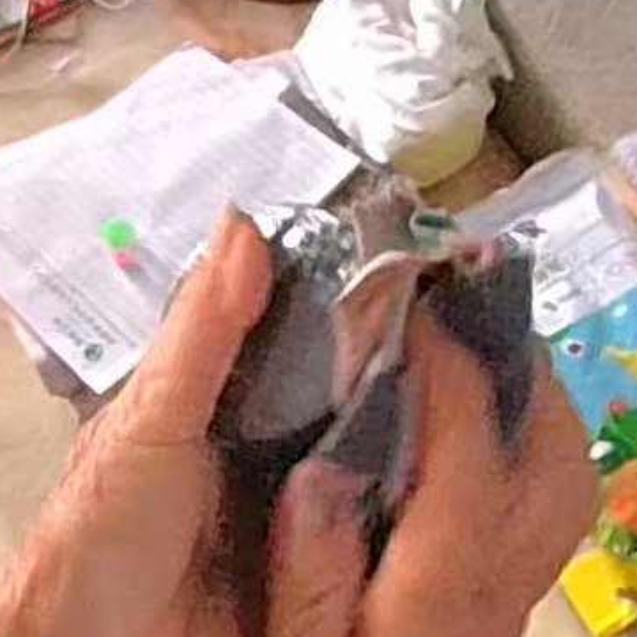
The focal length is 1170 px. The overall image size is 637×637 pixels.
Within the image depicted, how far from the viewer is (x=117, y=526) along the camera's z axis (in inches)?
10.44

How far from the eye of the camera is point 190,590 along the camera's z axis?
0.28m

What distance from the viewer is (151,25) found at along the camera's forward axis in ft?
3.22

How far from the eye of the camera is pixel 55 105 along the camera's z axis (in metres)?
0.93

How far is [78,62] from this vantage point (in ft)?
3.13

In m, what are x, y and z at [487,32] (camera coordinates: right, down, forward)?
(0.130, -0.221, 0.906)

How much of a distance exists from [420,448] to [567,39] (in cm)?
63.8

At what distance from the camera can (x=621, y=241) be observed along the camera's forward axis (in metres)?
0.75

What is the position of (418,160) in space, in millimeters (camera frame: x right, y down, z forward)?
(75, -120, 891)

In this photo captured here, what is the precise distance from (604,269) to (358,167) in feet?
0.68

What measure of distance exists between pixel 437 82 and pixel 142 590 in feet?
2.26

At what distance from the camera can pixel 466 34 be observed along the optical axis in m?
0.91

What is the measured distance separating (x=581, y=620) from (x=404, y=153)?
0.34 metres

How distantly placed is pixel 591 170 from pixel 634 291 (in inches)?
3.74

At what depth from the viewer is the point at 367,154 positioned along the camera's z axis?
2.937 ft

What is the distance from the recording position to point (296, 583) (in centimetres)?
27.5

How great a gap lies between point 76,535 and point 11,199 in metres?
0.64

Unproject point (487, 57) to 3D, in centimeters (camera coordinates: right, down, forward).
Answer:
(13.1, -20.2, 91.0)
